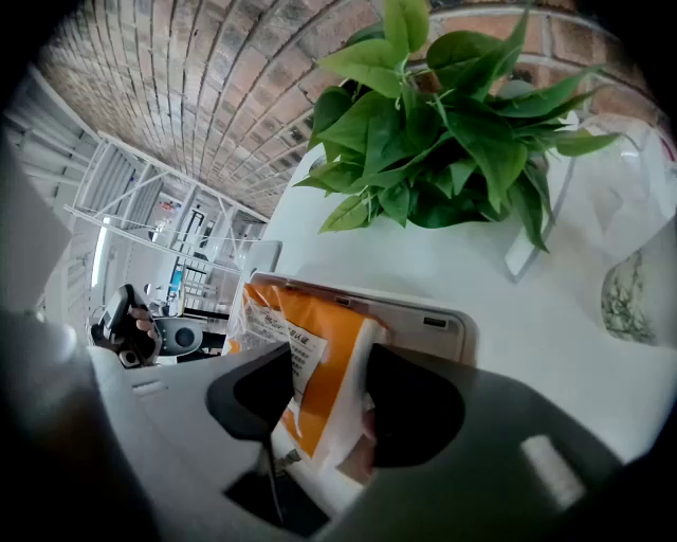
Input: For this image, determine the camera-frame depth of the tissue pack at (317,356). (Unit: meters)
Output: The tissue pack at (317,356) sits about 0.079 m away.
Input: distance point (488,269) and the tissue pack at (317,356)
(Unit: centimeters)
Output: Roughly 12.3 cm in a straight line.
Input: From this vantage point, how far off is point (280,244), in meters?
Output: It's 0.273 m away.
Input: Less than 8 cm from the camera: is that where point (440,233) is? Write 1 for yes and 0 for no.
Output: 0
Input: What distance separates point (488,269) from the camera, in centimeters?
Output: 8.7 cm, roughly.
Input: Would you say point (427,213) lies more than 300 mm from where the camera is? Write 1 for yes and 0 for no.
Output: 0
